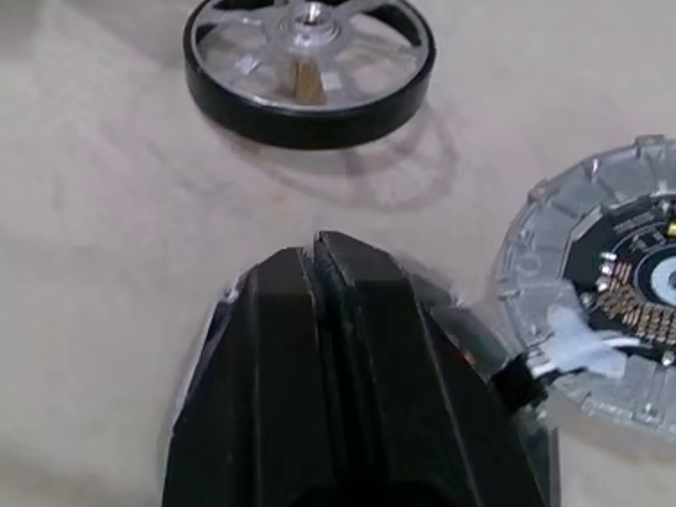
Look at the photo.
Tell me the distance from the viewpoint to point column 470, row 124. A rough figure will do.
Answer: The depth is 28 cm.
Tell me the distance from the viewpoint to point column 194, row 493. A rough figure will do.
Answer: The depth is 6 cm.
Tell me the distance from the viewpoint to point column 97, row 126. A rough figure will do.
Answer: The depth is 21 cm.
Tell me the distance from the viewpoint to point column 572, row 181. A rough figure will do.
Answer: The depth is 21 cm.
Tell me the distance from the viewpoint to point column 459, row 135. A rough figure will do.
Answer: The depth is 27 cm.
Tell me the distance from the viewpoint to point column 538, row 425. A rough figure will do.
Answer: The depth is 18 cm.
